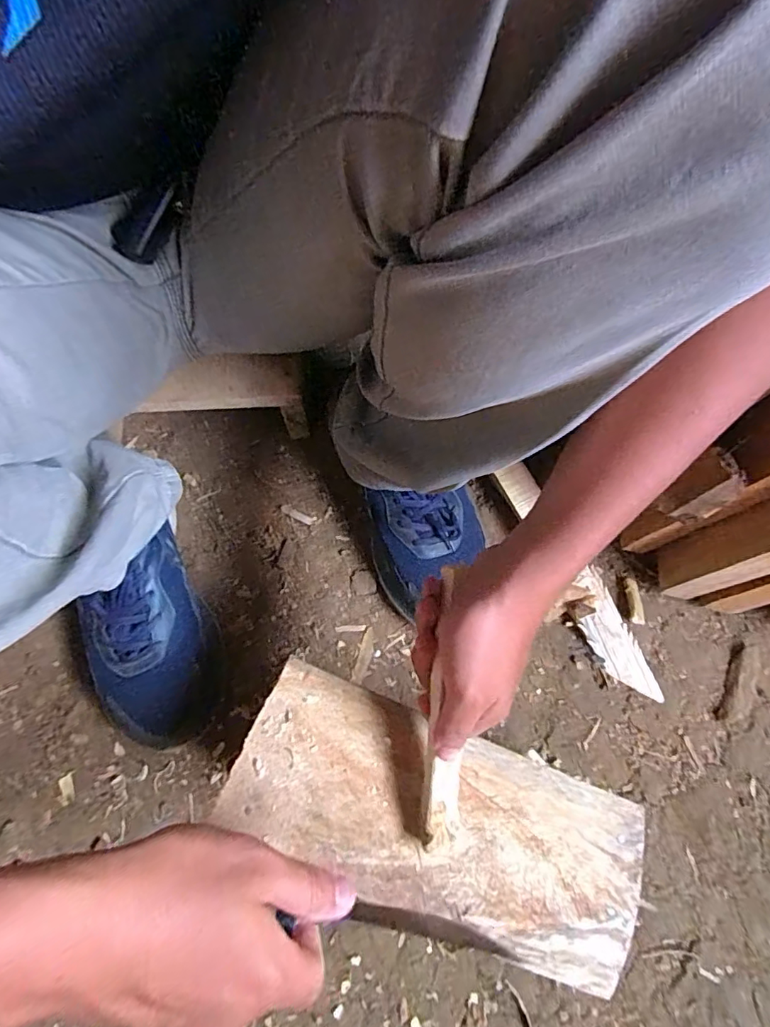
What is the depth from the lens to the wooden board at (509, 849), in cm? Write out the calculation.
Edge pixels: (239, 752), (635, 919)
Physical span across the line of sight ≈ 28.7 cm
Span in the image = √((635 − 239)² + (919 − 752)²) = 430 px
Focal length ≈ 510 px
Distance = focal length × physical span ÷ span in the image = 510 × 28.7 ÷ 430 = 34.0 cm
